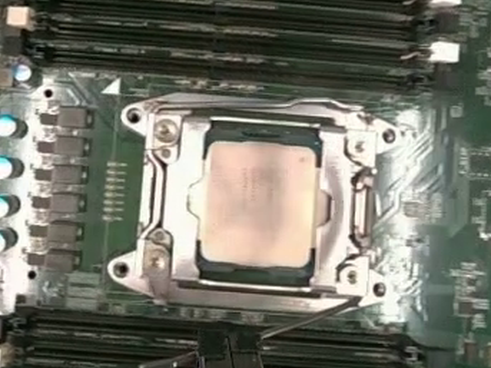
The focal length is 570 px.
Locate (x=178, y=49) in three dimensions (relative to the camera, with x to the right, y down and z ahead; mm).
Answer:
(-25, -49, 204)

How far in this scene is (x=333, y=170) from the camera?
0.206 meters

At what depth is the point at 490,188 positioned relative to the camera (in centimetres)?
22.0

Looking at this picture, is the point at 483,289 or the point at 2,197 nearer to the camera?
the point at 2,197

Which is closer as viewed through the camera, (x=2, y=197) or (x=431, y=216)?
(x=2, y=197)

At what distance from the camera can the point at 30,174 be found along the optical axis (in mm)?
200

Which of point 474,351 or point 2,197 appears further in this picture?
point 474,351

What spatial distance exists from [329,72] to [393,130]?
0.032m

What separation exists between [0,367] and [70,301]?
0.103ft

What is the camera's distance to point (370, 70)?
21.3 cm

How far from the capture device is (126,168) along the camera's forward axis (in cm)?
20.4

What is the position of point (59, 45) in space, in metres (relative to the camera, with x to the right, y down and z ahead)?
(-0.068, -0.050, 0.198)

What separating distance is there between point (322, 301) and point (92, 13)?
13.3 cm

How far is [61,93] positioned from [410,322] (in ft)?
0.500

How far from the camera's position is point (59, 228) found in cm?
19.6

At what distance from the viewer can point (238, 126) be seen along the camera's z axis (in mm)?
205

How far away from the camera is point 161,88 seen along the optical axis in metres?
0.205
